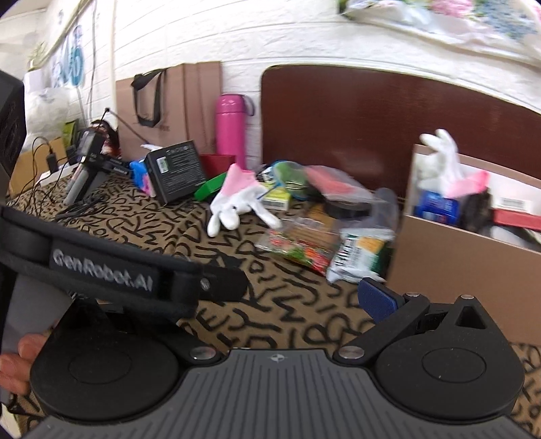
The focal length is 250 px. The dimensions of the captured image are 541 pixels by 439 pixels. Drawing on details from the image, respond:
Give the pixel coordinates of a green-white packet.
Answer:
(362, 256)

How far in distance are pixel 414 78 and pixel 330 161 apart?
227mm

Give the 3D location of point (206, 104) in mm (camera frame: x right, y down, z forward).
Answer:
(-158, -255, 508)

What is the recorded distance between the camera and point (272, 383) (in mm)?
47

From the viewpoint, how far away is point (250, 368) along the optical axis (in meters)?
0.052

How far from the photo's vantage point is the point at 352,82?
38.5 centimetres

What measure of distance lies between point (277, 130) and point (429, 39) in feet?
1.173

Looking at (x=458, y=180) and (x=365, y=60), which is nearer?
(x=458, y=180)

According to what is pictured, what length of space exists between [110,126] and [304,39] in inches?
25.15

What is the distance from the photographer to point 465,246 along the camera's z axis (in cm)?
15.8

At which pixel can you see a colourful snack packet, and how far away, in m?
(298, 243), 0.303 m

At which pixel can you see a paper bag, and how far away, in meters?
(176,101), 0.465 meters

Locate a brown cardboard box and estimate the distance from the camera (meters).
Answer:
[456,263], 0.168 meters

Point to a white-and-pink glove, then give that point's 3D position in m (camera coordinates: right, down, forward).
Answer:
[237,199], at (-0.061, -0.029, 0.374)

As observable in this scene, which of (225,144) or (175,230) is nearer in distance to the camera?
(175,230)

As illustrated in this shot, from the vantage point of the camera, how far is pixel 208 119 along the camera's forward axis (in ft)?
1.717

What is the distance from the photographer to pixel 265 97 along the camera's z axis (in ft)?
1.573

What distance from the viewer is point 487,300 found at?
6.42 inches

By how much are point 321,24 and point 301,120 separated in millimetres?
203

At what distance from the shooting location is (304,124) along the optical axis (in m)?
0.465

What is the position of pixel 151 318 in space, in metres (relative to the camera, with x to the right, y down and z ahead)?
(-0.043, 0.034, 0.074)

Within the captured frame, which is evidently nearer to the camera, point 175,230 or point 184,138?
point 175,230
